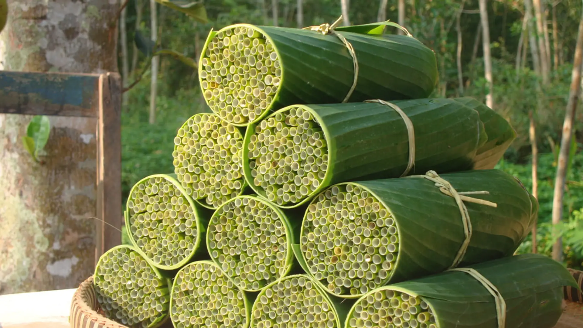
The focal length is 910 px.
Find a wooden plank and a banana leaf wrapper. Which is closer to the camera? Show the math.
Wooden plank: pixel (109, 164), depth: about 88.9 cm
Banana leaf wrapper: pixel (372, 142), depth: about 67.0 cm
Depths: 67.0 < 88.9
Answer: banana leaf wrapper
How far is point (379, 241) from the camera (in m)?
0.634
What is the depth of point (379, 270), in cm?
63.5
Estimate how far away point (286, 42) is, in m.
0.675
